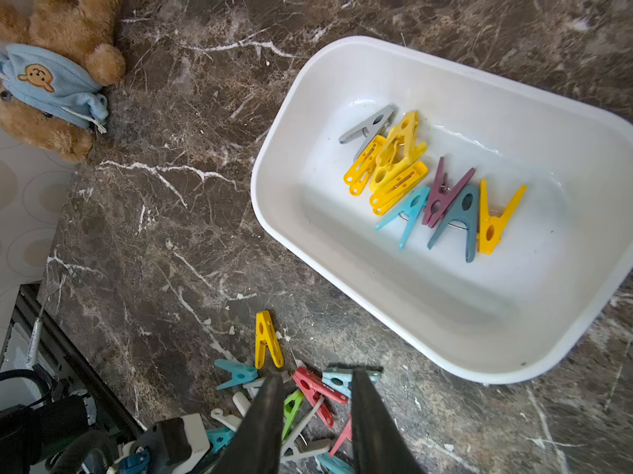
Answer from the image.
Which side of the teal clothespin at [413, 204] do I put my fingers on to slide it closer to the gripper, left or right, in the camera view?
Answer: Right.
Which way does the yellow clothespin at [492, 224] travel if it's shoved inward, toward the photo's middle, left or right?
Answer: Left.
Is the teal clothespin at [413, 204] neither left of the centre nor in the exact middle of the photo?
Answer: Yes.
